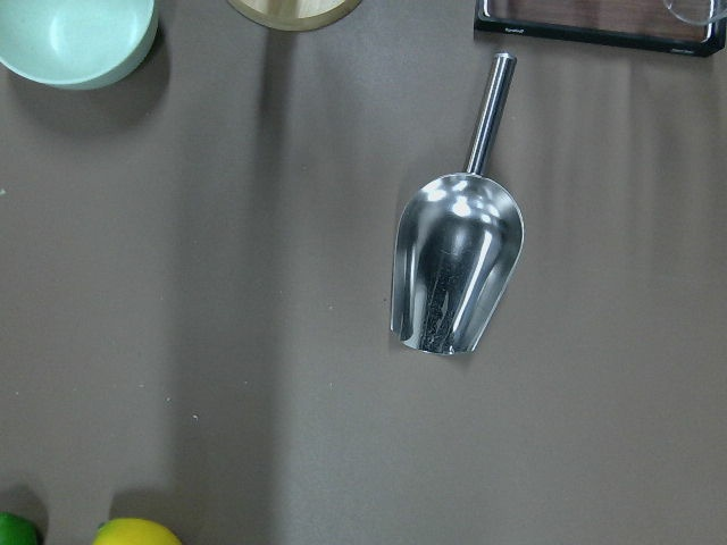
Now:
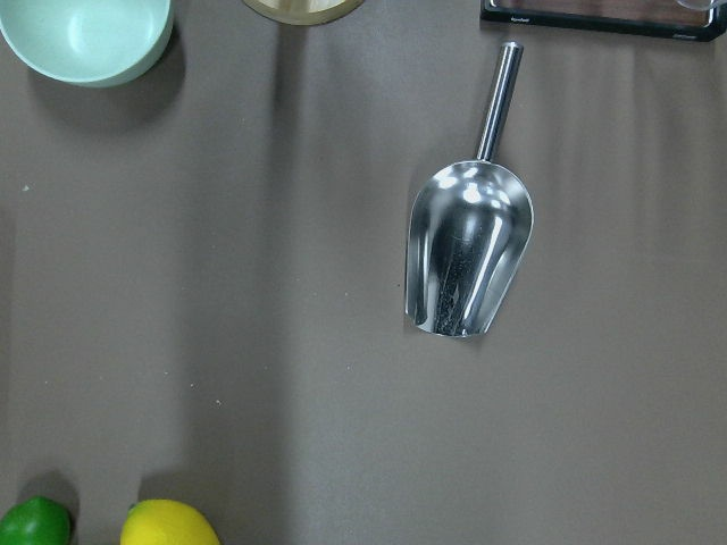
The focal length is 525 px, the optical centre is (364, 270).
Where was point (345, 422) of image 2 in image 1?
[327, 441]
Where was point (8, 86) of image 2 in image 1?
out of view
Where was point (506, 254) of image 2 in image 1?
[495, 270]
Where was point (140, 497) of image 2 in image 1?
[111, 515]
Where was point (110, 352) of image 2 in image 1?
[85, 363]
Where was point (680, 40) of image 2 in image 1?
[678, 54]
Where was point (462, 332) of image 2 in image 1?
[449, 349]
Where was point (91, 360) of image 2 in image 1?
[64, 371]
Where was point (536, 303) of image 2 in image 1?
[526, 321]
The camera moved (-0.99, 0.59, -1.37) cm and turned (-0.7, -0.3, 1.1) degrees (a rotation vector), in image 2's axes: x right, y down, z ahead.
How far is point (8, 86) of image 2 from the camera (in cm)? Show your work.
In image 1: out of view, so can't triangulate
Depth by eye ≈ 45.4 cm
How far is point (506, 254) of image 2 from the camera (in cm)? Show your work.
In image 1: (495, 270)
Lens distortion: small
Without the rotation = (495, 270) rotated by (0.7, 0.3, -1.1) degrees = (498, 261)
Shift in x = 498 − 506 = -8 px, too small to triangulate
Depth by eye ≈ 43.6 cm
